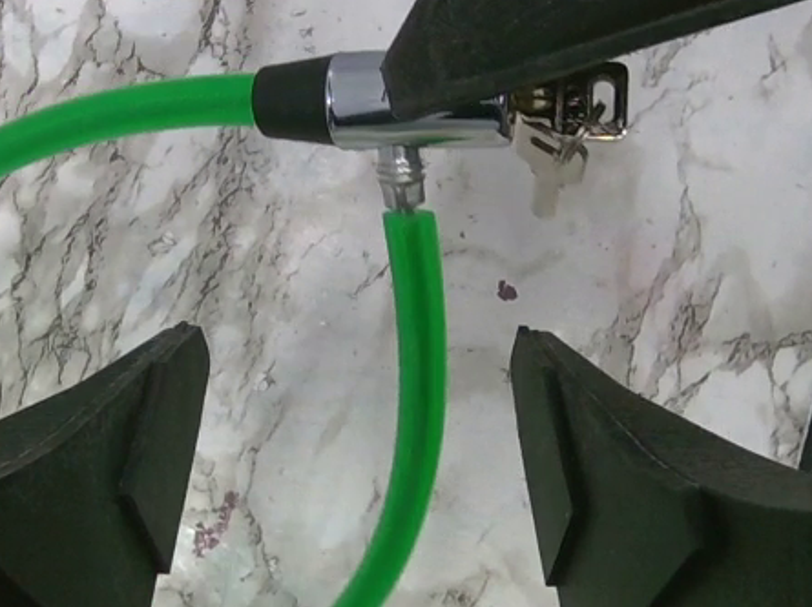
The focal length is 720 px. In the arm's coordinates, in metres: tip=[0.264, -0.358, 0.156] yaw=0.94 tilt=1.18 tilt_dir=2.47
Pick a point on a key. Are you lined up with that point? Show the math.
Key: at (559, 150)
Where the gripper would land if lowered straight down: (341, 411)
Error right in the picture ≈ 0.044 m
Error up in the picture ≈ 0.045 m
Picture right, in the arm's axes = (cos(yaw), sin(yaw)) = (cos(0.94), sin(0.94)) = (0.590, 0.808)
Picture up, in the arm's axes = (-sin(yaw), cos(yaw)) = (-0.808, 0.590)
Move = error right × picture right + error up × picture up = 0.044 × (0.590, 0.808) + 0.045 × (-0.808, 0.590) = (-0.010, 0.062) m
Target = tip + move = (0.264, -0.358) + (-0.010, 0.062) = (0.254, -0.296) m
Length of the move = √((-0.010)² + 0.062²) = 0.063 m
Lined up (within 0.02 m)? 0.063 ≥ 0.02, so no
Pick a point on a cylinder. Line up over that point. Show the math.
Cylinder: at (360, 104)
Where the gripper would land if lowered straight down: (341, 411)
Error right in the picture ≈ 0.000 m
Error up in the picture ≈ 0.049 m
Picture right, in the arm's axes = (cos(yaw), sin(yaw)) = (cos(0.94), sin(0.94)) = (0.590, 0.808)
Picture up, in the arm's axes = (-sin(yaw), cos(yaw)) = (-0.808, 0.590)
Move = error right × picture right + error up × picture up = 0.000 × (0.590, 0.808) + 0.049 × (-0.808, 0.590) = (-0.040, 0.029) m
Target = tip + move = (0.264, -0.358) + (-0.040, 0.029) = (0.224, -0.329) m
Length of the move = √((-0.040)² + 0.029²) = 0.049 m
Lined up before the move (within 0.02 m)? 0.049 ≥ 0.02, so no
